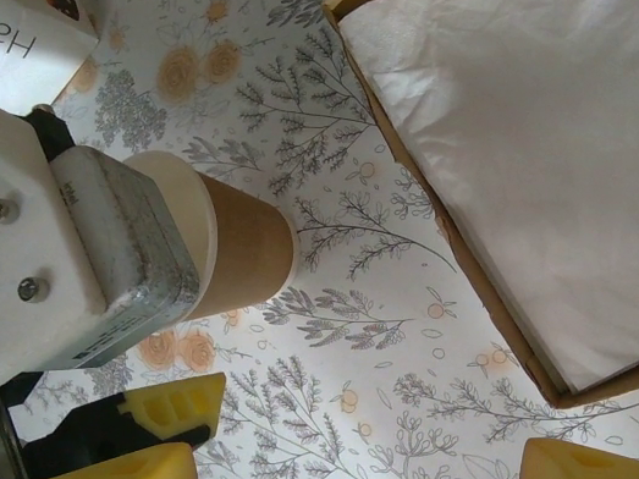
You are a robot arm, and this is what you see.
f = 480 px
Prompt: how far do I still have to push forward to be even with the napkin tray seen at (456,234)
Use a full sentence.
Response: The along-axis distance from the fingertips to the napkin tray seen at (456,234) works out to 12.5 cm.

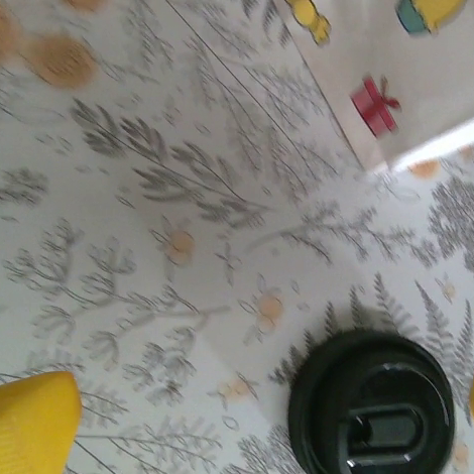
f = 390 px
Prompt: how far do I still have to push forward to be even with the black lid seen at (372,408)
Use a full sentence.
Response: The along-axis distance from the fingertips to the black lid seen at (372,408) works out to 6.3 cm.

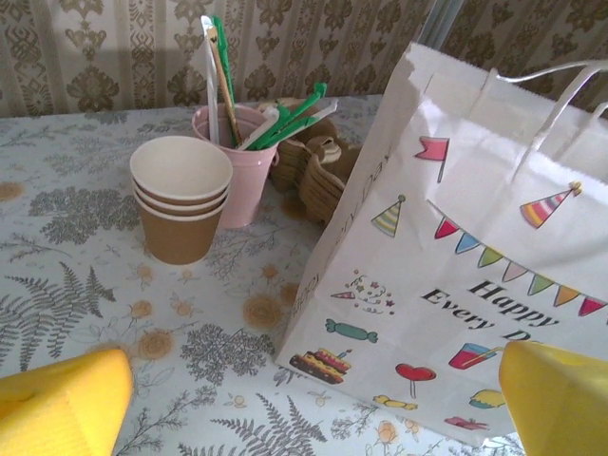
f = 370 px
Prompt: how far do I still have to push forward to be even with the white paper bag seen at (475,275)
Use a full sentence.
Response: The along-axis distance from the fingertips to the white paper bag seen at (475,275) works out to 10.7 cm.

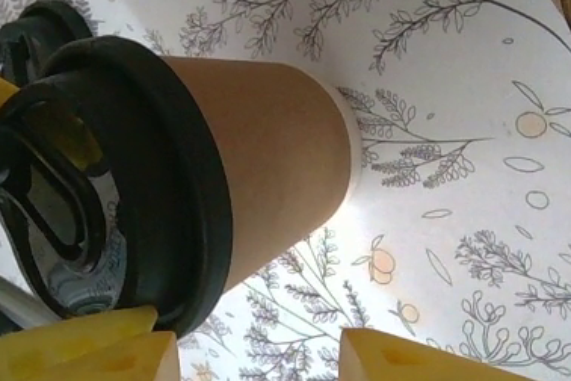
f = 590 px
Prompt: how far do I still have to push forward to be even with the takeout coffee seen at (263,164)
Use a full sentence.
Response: The along-axis distance from the fingertips to the takeout coffee seen at (263,164) works out to 7.6 cm.

